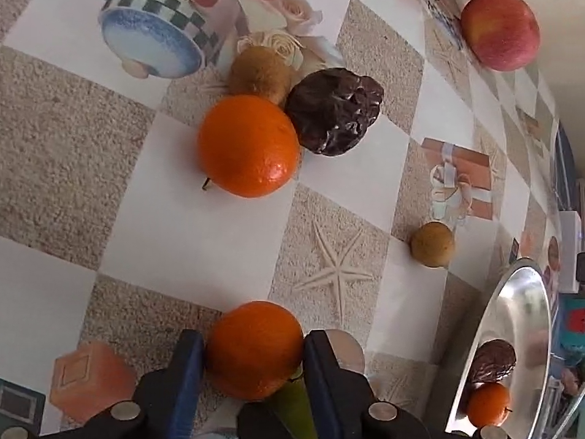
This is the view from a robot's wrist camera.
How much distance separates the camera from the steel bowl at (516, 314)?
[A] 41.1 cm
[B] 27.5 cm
B
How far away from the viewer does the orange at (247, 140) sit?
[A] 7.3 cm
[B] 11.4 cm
B
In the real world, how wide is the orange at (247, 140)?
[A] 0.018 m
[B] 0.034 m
B
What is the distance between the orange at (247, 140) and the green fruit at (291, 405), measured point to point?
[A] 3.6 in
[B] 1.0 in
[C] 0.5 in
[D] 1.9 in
A
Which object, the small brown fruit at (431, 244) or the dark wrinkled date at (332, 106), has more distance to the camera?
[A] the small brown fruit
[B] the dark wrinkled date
A
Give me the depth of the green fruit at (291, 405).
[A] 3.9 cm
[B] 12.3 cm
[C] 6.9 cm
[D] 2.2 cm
B
